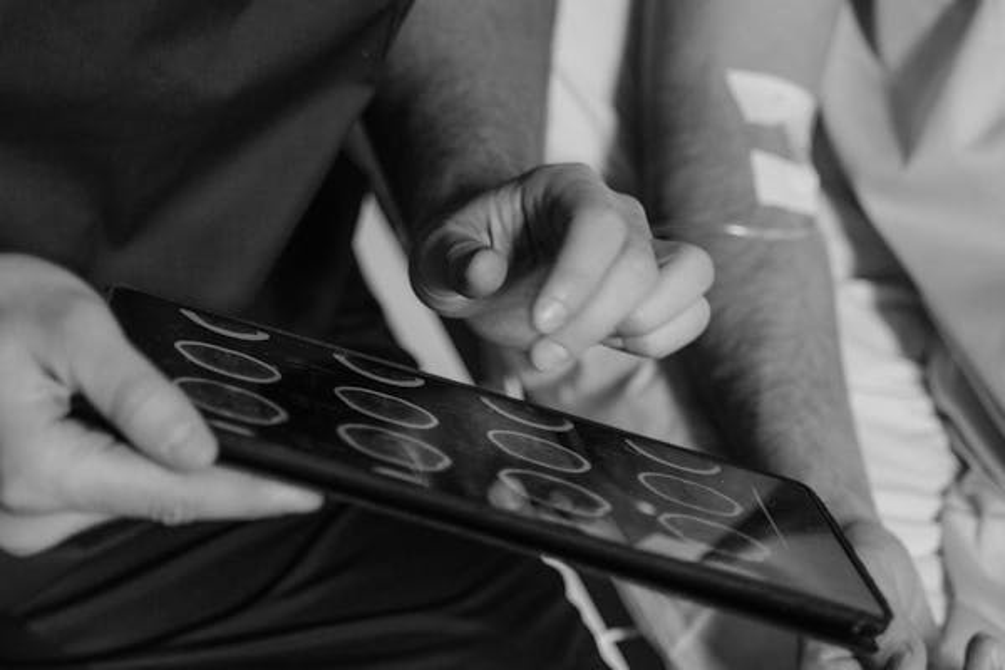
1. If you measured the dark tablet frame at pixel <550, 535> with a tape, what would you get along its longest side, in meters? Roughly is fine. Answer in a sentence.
The span of the dark tablet frame at pixel <550, 535> along its longest direction is 0.25 meters.
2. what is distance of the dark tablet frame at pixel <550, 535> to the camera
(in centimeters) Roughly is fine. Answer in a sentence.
The camera sees the dark tablet frame at pixel <550, 535> at a depth of 57 centimeters.
